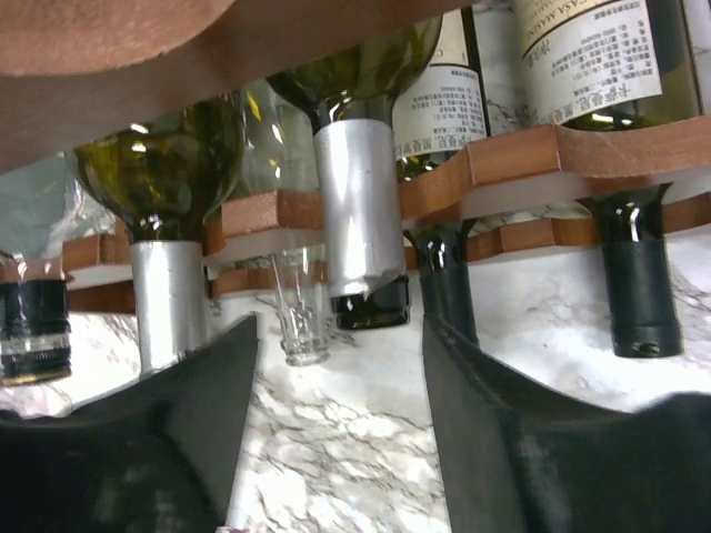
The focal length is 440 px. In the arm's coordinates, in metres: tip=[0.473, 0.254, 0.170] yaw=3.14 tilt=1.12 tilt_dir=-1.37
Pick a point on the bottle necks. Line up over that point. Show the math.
Bottle necks: at (357, 222)
Spot straight below the gripper: (341, 326)
Offset right in the picture ~ 0.012 m
Offset up in the picture ~ 0.032 m
Picture right, in the arm's axes = (cos(yaw), sin(yaw)) = (cos(3.14), sin(3.14)) = (-1.000, 0.002)
Picture up, in the arm's axes = (-sin(yaw), cos(yaw)) = (-0.002, -1.000)
Move = offset right * picture right + offset up * picture up = 0.012 * (-1.000, 0.002) + 0.032 * (-0.002, -1.000) = (-0.012, -0.032) m
Goal = tip + move = (0.473, 0.254) + (-0.012, -0.032) = (0.461, 0.222) m
Length of the move = sqrt((-0.012)**2 + (-0.032)**2) = 0.034 m
Already lined up (within 0.02 m)? 0.034 >= 0.02, so no
